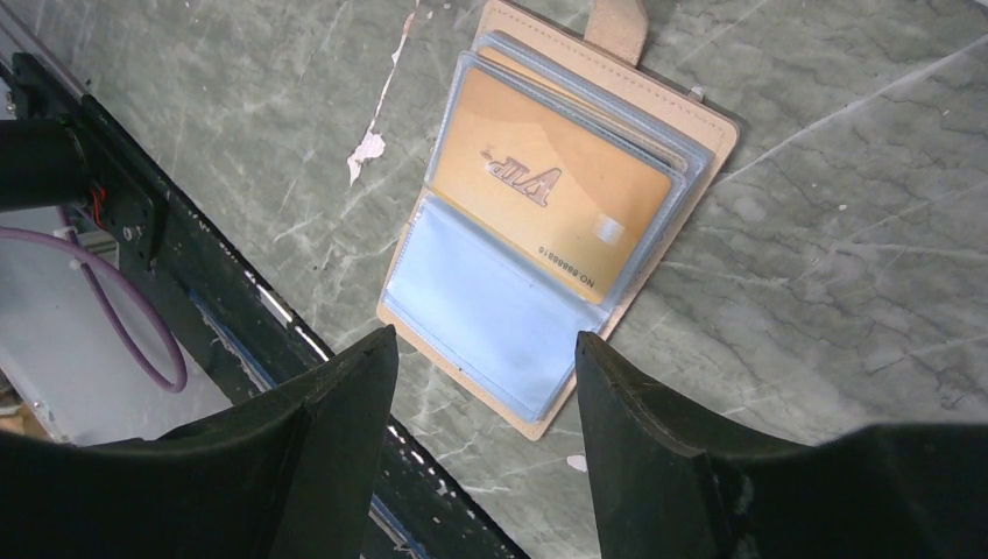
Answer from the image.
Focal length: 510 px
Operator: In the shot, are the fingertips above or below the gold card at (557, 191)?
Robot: below
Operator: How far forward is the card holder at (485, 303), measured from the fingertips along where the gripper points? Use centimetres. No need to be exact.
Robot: 5
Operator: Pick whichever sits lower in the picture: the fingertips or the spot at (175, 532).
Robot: the spot at (175, 532)
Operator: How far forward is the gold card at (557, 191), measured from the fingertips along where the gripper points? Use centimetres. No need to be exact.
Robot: 6
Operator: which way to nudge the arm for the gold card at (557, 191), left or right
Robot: right
